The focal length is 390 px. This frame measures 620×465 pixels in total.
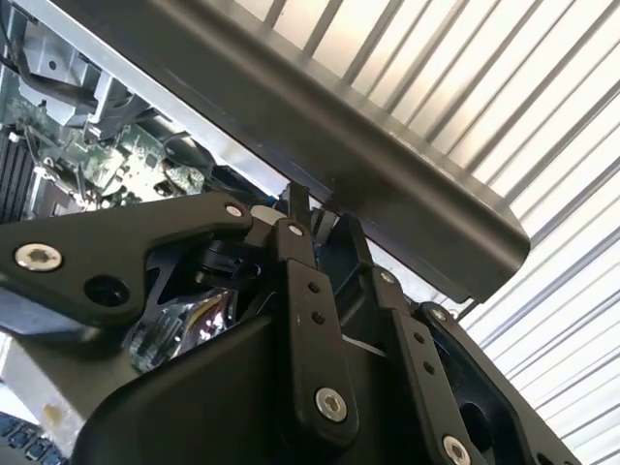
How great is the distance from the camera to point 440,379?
82 millimetres

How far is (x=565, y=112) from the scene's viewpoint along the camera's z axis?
274mm

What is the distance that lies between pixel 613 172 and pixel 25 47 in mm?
422

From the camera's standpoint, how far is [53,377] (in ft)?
0.20

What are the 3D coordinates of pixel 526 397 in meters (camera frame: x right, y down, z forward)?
(0.210, 0.161, 0.366)

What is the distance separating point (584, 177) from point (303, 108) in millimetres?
248

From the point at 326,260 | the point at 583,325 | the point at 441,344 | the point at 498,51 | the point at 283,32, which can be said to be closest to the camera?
the point at 441,344

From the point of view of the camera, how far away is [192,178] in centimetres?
35.4

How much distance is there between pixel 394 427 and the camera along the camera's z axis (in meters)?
0.07

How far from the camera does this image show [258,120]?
0.525 ft

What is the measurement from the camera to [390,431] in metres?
0.07

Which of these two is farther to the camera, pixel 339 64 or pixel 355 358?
pixel 339 64

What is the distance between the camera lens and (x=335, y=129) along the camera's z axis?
0.15 meters

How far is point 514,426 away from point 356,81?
10.70 inches

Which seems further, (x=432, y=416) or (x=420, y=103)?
(x=420, y=103)

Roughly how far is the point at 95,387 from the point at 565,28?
1.064 feet

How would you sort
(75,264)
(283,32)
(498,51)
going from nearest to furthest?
(75,264)
(498,51)
(283,32)

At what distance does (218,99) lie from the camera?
0.530 feet

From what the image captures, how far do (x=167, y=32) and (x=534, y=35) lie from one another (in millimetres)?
242

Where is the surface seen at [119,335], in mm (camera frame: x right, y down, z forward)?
(-33, 18, 67)

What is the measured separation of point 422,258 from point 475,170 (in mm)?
178

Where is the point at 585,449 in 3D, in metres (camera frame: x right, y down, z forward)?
(0.269, 0.213, 0.369)
